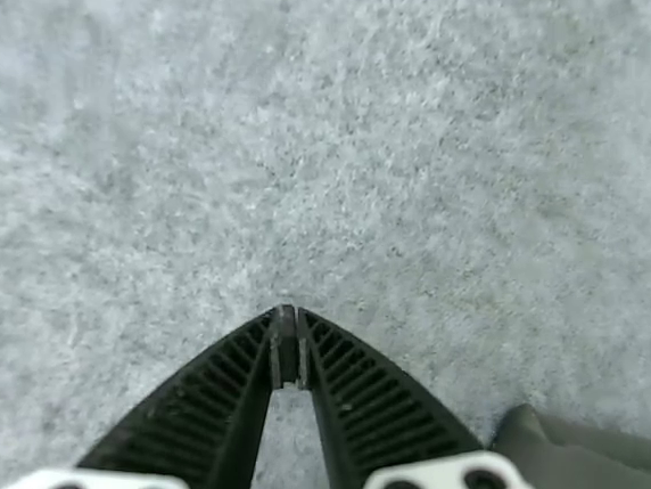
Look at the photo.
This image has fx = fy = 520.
### Of the point at (60, 5) and the point at (176, 463), which is a longer way from the camera?
a: the point at (60, 5)
b: the point at (176, 463)
a: the point at (60, 5)

### Can you estimate how far the point at (536, 472) is from the point at (411, 141)?
a: 36 millimeters
b: 147 millimeters
c: 92 millimeters
d: 57 millimeters
c: 92 millimeters

### What's the 3D distance the point at (176, 463) to the point at (60, 5)?
a: 96 millimeters
b: 174 millimeters
c: 29 millimeters
d: 53 millimeters
a: 96 millimeters

### Say whether the point at (172, 78) is located less than 200 millimeters from the camera that shot this.
a: No
b: Yes
b: Yes

### At what distance from the camera does the point at (411, 141) appear?
a: 207 millimeters
b: 334 millimeters
c: 129 millimeters
c: 129 millimeters

### Report the depth value at the point at (85, 70).
a: 79 millimeters
b: 112 millimeters
b: 112 millimeters

### Quick check: how far is the point at (172, 78) from the point at (91, 478)?
a: 606 millimeters
b: 82 millimeters
c: 160 millimeters
d: 311 millimeters
b: 82 millimeters

